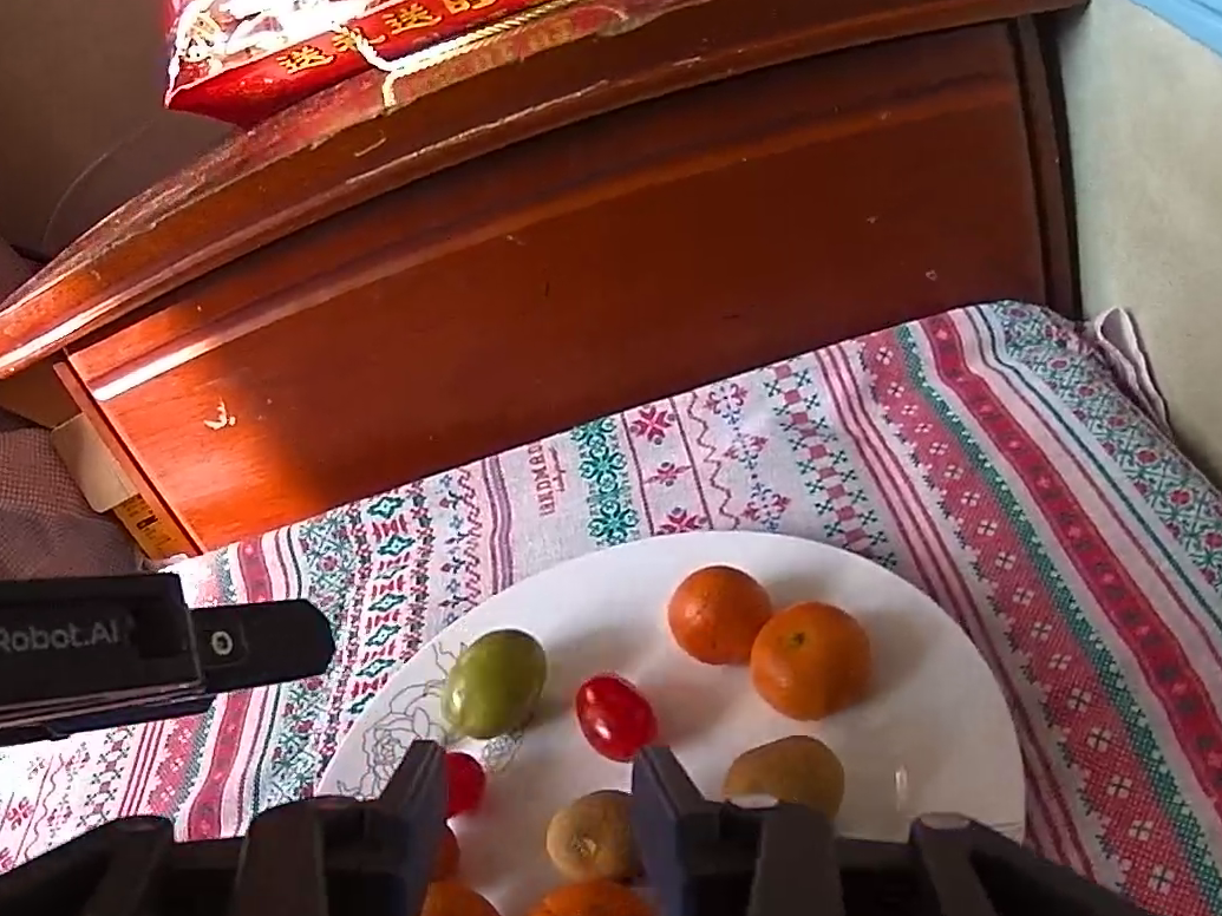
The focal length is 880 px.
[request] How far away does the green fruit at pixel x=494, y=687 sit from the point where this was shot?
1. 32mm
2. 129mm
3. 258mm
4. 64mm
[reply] 3
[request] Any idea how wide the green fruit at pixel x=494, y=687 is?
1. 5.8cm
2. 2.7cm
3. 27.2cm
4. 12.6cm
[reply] 2
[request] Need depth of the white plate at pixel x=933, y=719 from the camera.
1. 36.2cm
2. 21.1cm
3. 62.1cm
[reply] 2
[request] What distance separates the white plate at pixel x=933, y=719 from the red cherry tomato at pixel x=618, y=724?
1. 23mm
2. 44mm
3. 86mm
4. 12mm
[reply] 3
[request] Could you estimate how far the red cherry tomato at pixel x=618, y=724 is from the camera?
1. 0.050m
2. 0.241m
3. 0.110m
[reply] 2
